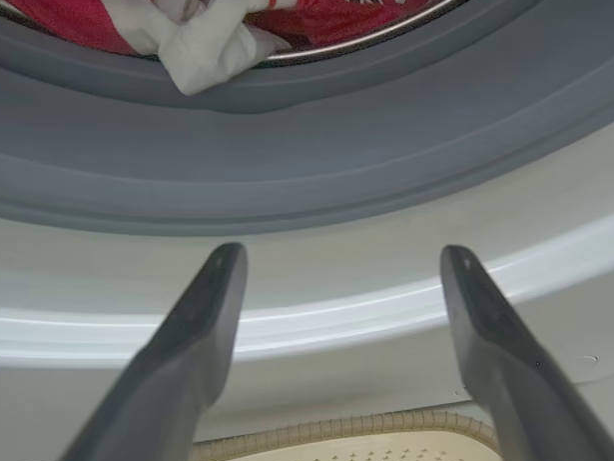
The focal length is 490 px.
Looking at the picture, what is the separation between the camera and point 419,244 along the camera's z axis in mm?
174

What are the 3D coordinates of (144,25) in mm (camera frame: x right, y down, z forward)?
(-49, -61, 147)

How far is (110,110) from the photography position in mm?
144

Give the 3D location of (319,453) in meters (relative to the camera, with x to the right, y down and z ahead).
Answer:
(0.008, 0.132, 0.296)

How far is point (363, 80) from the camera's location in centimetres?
16.4

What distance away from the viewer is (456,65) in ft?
0.52

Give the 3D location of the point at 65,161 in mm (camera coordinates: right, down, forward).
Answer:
(-62, -18, 130)

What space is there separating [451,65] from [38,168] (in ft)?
0.42

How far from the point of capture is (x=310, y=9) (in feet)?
0.54

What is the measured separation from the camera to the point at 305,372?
23.0cm

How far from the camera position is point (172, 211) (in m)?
0.14

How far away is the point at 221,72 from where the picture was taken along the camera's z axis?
0.16 m

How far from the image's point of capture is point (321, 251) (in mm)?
168
